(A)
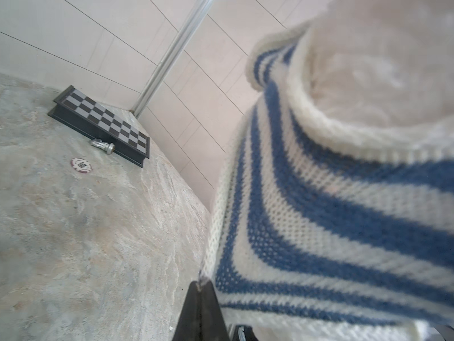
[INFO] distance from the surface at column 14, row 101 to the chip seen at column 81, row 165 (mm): 188
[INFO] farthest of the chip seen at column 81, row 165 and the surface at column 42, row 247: chip seen at column 81, row 165
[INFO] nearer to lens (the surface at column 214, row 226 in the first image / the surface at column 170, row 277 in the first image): surface at column 214, row 226 in the first image
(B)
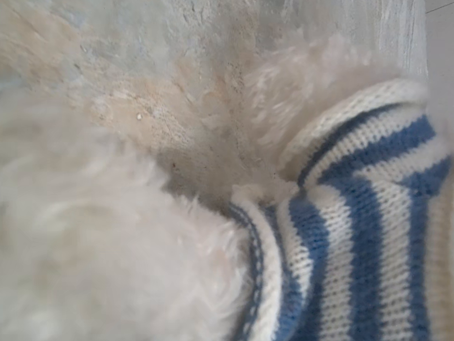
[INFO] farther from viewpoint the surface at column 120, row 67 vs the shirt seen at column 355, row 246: surface at column 120, row 67
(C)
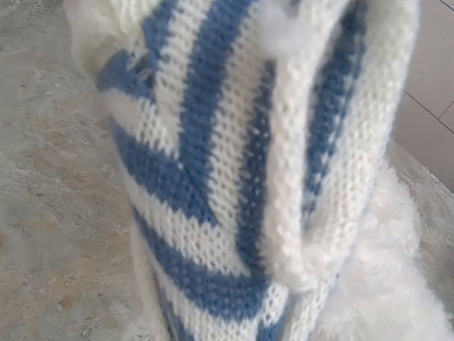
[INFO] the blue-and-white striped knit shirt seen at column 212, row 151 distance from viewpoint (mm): 72
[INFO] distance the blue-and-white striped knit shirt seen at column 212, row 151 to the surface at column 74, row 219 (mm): 254
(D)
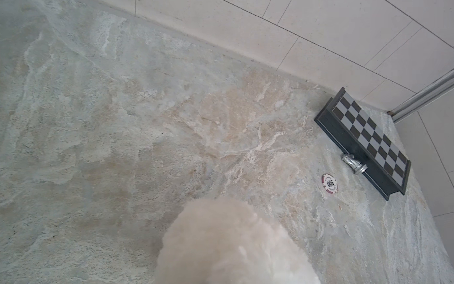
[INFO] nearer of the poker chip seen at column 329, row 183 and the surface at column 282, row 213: surface at column 282, row 213
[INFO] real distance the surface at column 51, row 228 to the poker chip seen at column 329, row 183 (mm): 449
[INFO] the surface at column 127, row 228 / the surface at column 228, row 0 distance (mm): 418
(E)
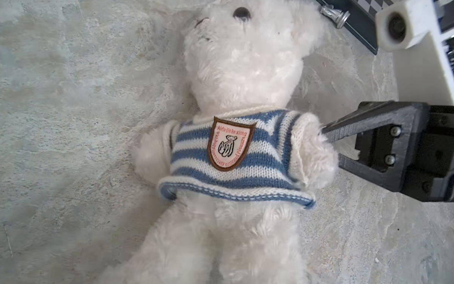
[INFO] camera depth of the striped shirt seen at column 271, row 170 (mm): 178
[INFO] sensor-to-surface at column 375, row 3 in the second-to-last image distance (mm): 475
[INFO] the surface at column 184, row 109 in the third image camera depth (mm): 73
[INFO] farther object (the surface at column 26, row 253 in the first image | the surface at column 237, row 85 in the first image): surface at column 237, row 85 in the first image
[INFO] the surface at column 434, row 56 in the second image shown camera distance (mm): 564
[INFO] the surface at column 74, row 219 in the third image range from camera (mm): 295
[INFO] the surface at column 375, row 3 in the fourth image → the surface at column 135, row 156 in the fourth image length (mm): 532
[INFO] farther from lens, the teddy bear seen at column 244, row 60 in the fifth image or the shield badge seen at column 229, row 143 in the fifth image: teddy bear
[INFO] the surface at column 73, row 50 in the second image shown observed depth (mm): 98
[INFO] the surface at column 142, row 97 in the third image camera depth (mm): 75
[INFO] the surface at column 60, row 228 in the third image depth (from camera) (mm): 286
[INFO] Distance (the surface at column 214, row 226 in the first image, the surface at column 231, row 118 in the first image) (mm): 646
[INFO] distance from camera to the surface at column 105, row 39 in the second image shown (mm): 107
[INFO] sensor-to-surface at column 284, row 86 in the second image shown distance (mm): 119
